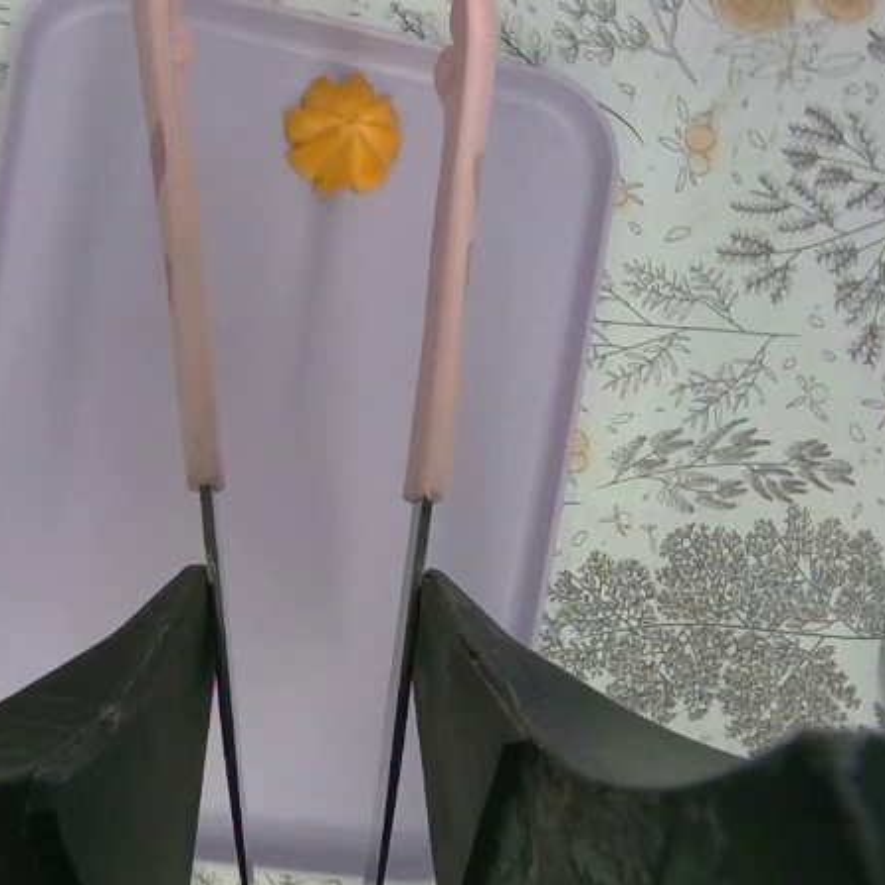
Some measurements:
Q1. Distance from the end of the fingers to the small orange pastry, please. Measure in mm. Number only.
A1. 211

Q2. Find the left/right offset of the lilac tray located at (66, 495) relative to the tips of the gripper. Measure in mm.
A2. left: 90

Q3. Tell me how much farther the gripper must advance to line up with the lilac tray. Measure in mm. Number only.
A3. 113

